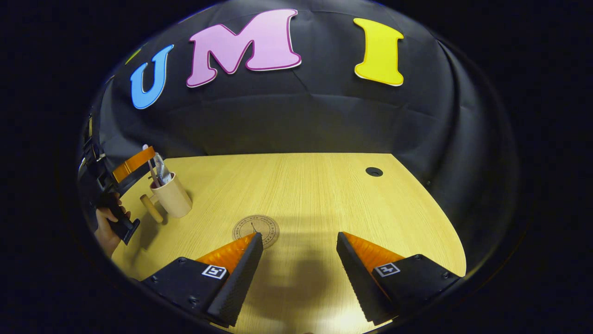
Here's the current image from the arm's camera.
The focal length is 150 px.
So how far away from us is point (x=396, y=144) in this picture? 46.4 cm.
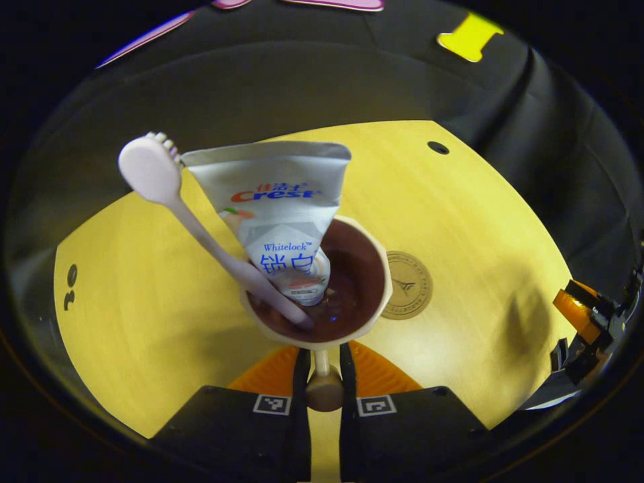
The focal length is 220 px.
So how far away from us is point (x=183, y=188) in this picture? 30.3 cm.
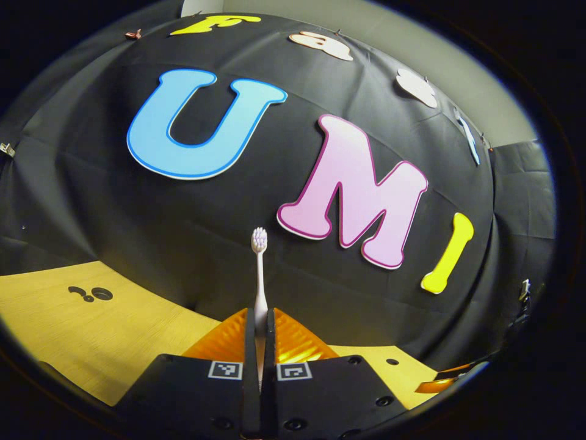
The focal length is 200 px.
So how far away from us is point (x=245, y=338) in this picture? 8.0 cm.
